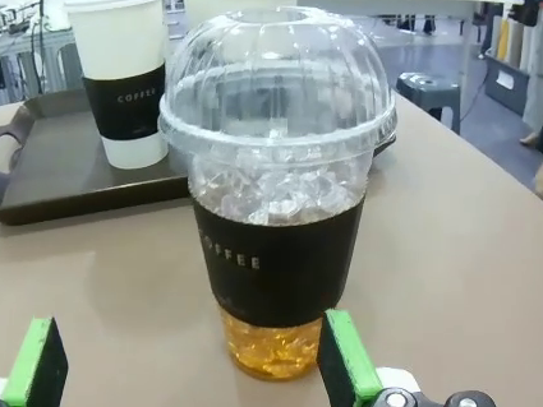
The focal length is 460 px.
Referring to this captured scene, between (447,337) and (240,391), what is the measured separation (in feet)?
0.407

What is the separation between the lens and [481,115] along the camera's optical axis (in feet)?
9.048

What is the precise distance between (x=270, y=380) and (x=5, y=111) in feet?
1.926

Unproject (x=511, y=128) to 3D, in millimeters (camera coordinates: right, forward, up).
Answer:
(1508, 2604, 452)

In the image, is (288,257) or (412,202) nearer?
(288,257)

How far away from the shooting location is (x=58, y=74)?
198.3 cm

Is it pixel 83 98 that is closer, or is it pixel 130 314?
pixel 130 314

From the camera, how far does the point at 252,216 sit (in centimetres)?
16.7

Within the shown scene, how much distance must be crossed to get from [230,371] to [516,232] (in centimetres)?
24.6

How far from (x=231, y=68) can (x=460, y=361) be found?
20.1 cm

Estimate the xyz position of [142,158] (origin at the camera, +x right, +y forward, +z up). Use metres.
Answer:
(-0.120, 0.420, 0.041)

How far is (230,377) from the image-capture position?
9.36 inches

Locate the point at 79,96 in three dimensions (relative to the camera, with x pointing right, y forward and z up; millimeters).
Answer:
(-250, 557, 139)

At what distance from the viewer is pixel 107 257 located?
324mm

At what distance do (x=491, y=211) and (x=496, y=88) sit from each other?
9.962ft

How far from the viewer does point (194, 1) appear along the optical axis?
36.0cm

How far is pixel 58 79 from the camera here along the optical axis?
2.003 meters

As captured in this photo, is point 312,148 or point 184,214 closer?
point 312,148

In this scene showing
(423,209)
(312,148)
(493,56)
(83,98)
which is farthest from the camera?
(493,56)

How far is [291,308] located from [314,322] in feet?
0.068

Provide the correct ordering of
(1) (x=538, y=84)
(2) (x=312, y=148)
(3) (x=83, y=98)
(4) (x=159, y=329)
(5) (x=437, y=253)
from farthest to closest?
(1) (x=538, y=84), (3) (x=83, y=98), (5) (x=437, y=253), (4) (x=159, y=329), (2) (x=312, y=148)

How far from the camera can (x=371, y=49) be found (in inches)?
6.37

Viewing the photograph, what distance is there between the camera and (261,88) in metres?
0.153
